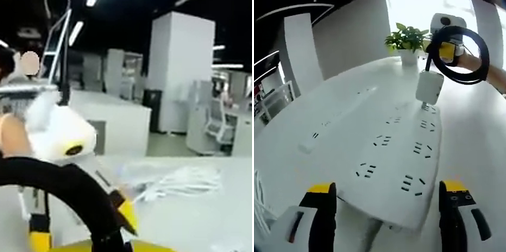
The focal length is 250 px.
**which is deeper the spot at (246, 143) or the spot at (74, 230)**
spot at (246, 143)

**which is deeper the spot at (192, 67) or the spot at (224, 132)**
spot at (192, 67)

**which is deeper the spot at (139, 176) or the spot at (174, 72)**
spot at (174, 72)

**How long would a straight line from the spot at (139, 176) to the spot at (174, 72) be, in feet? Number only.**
14.2

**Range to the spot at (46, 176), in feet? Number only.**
0.3

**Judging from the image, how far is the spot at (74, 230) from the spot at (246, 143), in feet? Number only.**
8.9

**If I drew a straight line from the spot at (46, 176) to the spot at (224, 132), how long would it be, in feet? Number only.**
10.6

